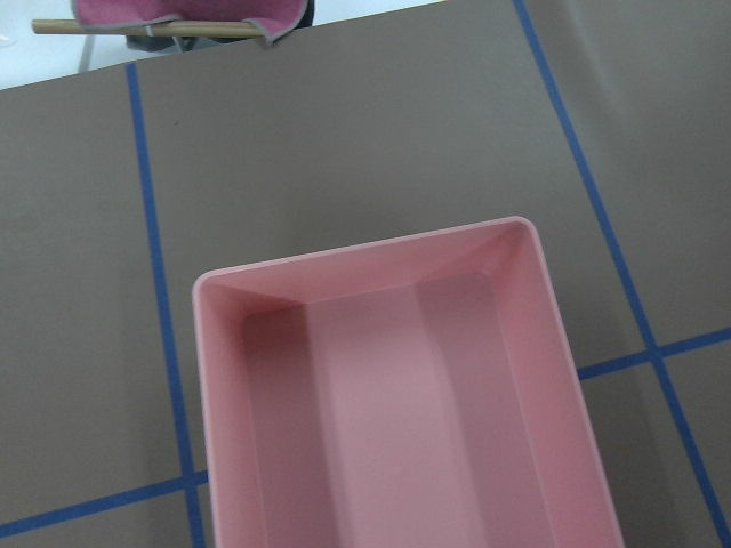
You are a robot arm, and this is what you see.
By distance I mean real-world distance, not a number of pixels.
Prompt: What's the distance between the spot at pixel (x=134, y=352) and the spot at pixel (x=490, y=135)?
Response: ~38 cm

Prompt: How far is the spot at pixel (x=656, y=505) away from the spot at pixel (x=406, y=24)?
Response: ~50 cm

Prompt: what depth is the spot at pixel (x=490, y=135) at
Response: ~51 cm

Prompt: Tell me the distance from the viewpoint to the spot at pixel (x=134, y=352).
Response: ~45 cm

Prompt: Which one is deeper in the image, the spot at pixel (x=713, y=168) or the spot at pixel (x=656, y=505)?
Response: the spot at pixel (x=713, y=168)

